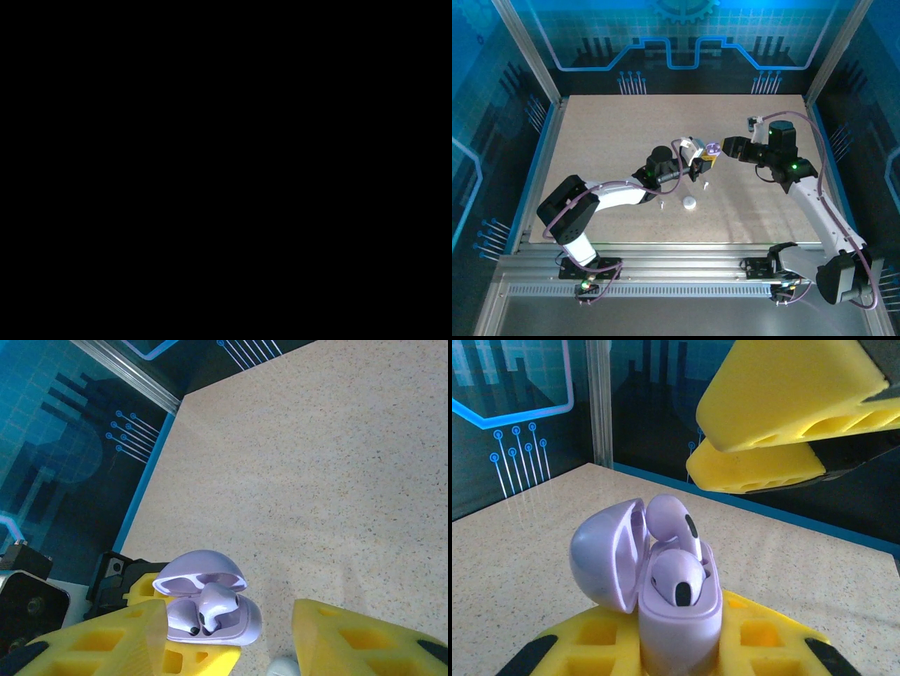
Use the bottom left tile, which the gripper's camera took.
finger-to-case near <231, 623> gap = 2.8 centimetres
